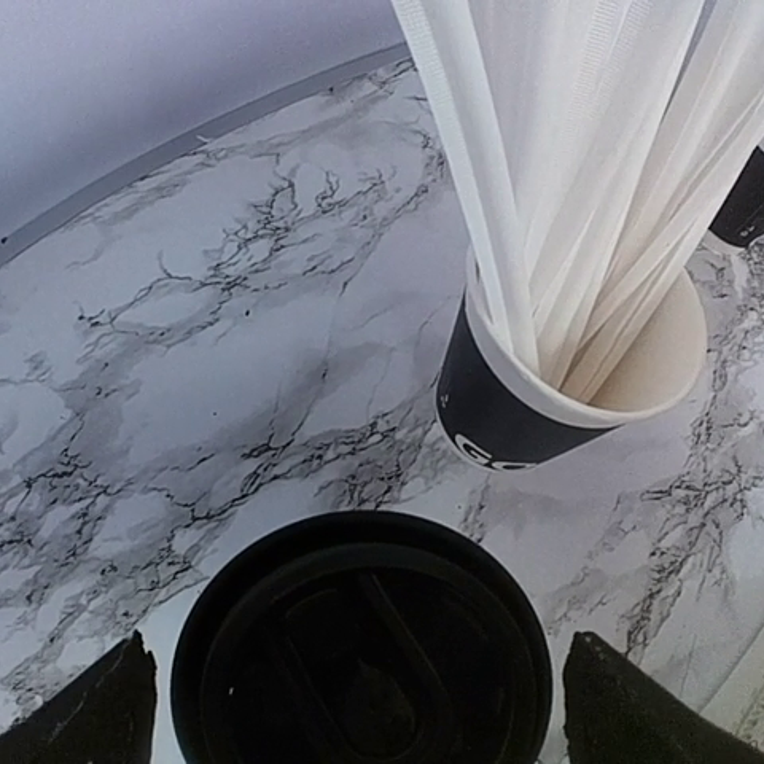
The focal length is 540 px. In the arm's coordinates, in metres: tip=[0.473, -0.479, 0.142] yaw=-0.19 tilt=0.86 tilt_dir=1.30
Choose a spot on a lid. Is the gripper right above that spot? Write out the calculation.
Lid: pixel (363, 637)
Spot straight below the gripper: (355, 668)
Offset right in the picture: about 0.002 m
Offset up in the picture: about 0.006 m
Picture right, in the arm's axes = (cos(yaw), sin(yaw)) = (cos(-0.19), sin(-0.19)) = (0.982, -0.189)
Picture up, in the arm's axes = (-sin(yaw), cos(yaw)) = (0.189, 0.982)
Move = offset right * picture right + offset up * picture up = 0.002 * (0.982, -0.189) + 0.006 * (0.189, 0.982) = (0.003, 0.006) m
Goal = tip + move = (0.473, -0.479) + (0.003, 0.006) = (0.476, -0.473) m
Distance to move = sqrt(0.003^2 + 0.006^2) = 0.007 m
Lined up (within 0.02 m)? 0.007 < 0.02, so yes
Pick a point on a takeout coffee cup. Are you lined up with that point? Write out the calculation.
Takeout coffee cup: pixel (505, 417)
Spot straight below the gripper: (355, 668)
Offset right in the picture: about 0.056 m
Offset up in the picture: about 0.075 m
Picture right, in the arm's axes = (cos(yaw), sin(yaw)) = (cos(-0.19), sin(-0.19)) = (0.982, -0.189)
Picture up, in the arm's axes = (-sin(yaw), cos(yaw)) = (0.189, 0.982)
Move = offset right * picture right + offset up * picture up = 0.056 * (0.982, -0.189) + 0.075 * (0.189, 0.982) = (0.069, 0.063) m
Goal = tip + move = (0.473, -0.479) + (0.069, 0.063) = (0.542, -0.416) m
Distance to move = sqrt(0.069^2 + 0.063^2) = 0.093 m
Lined up (within 0.02 m)? 0.093 >= 0.02, so no
